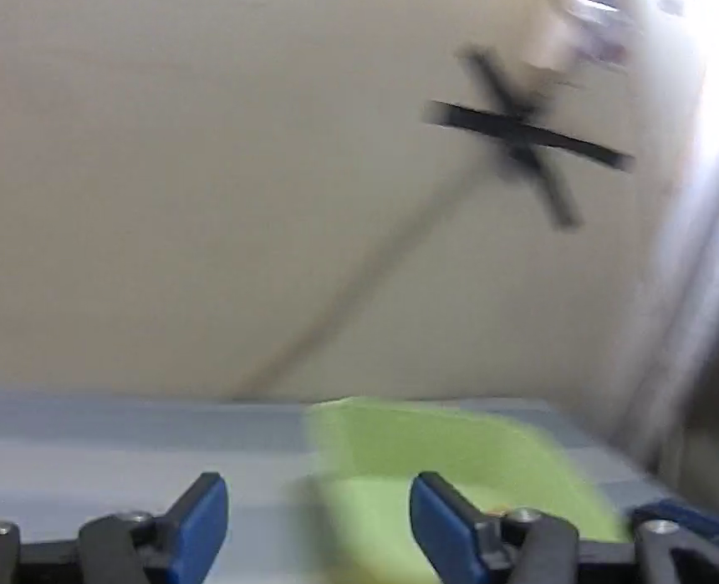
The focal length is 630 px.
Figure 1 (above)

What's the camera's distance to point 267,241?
46.2 centimetres

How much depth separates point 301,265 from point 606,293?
14.7 centimetres

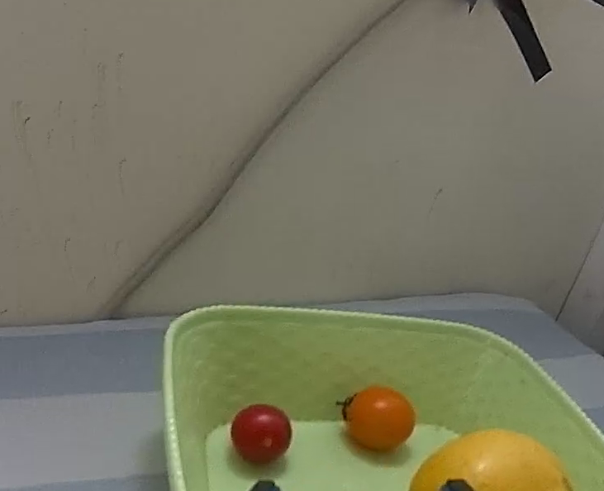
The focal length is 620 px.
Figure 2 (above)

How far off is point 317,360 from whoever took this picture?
27.7 centimetres

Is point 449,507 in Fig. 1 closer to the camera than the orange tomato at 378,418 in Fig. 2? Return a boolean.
true

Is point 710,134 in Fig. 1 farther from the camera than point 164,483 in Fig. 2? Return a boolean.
true

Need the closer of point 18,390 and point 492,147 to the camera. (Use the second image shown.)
point 18,390

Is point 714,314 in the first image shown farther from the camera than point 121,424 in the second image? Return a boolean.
true

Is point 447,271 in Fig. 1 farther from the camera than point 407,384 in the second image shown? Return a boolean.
true

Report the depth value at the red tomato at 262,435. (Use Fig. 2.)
23.8 centimetres

